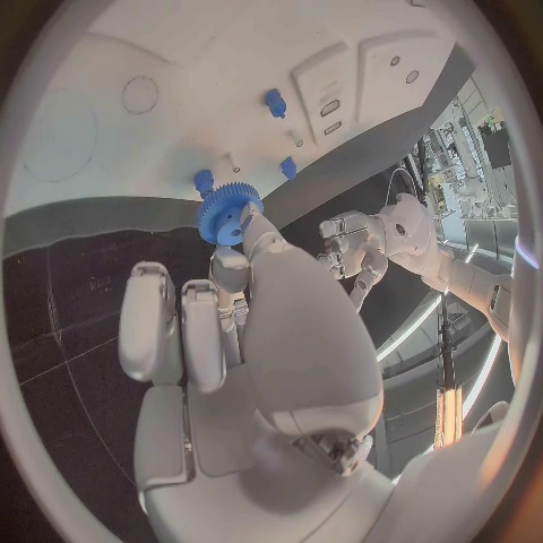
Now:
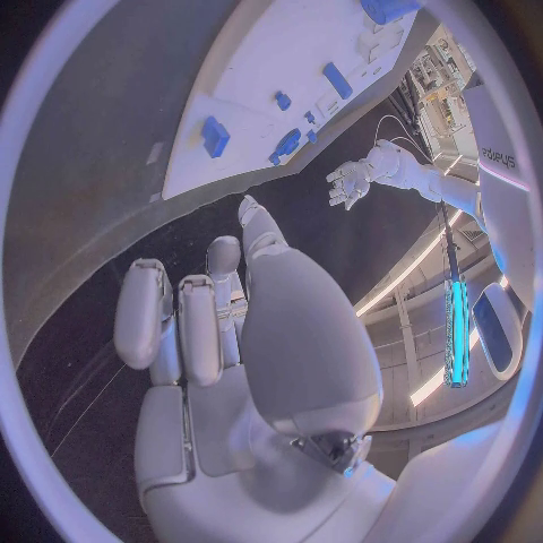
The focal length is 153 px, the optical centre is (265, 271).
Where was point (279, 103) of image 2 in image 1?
moved
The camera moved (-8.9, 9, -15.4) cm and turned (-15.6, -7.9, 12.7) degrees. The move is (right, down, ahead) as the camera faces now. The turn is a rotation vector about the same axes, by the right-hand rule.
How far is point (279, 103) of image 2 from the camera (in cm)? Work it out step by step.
Same point in image 1: it moved, so can't triangulate
Depth by eye ≈ 11.4 cm
